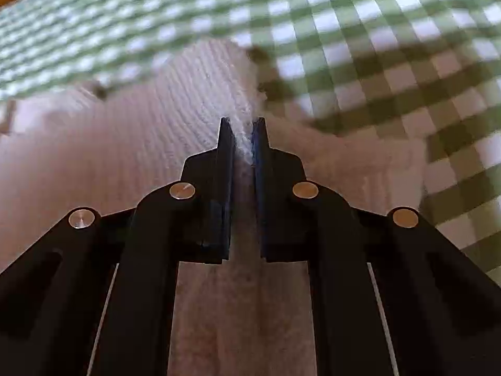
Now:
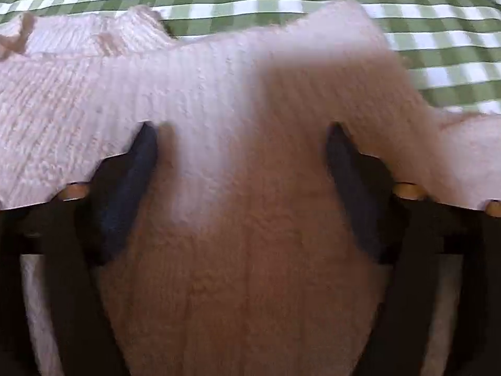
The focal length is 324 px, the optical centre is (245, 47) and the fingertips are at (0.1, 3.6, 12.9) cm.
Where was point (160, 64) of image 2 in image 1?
[82, 131]
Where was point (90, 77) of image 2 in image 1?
[38, 150]
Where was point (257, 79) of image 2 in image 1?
[142, 131]
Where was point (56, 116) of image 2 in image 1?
[19, 184]
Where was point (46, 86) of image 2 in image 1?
[11, 162]
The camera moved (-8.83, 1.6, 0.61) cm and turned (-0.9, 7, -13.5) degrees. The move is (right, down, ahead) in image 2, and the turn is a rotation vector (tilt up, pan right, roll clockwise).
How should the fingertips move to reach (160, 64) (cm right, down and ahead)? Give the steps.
In image 1: (82, 131)
Lens distortion: too large to triangulate
Depth ≈ 15.6 cm
Right of the camera = (x - centre x) · depth / focal length = (160 - 245) · 15.6 / 324 = -4.1 cm
Down from the camera = (y - centre y) · depth / focal length = (64 - 47) · 15.6 / 324 = 0.8 cm
From the fingertips = (right, down, depth) - fingertips = (-4.1, 0.8, 15.6) - (0.1, 3.6, 12.9) = (-4.2, -2.8, 2.7) cm
Would the fingertips close on that exact spot? no
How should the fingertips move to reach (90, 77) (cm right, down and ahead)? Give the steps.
In image 1: (38, 150)
Lens distortion: too large to triangulate
Depth ≈ 15.4 cm
Right of the camera ≈ -8.0 cm
Down from the camera ≈ 1.5 cm
From the fingertips = (right, down, depth) - fingertips = (-8.0, 1.5, 15.4) - (0.1, 3.6, 12.9) = (-8.1, -2.1, 2.5) cm
Would the fingertips close on that exact spot? no
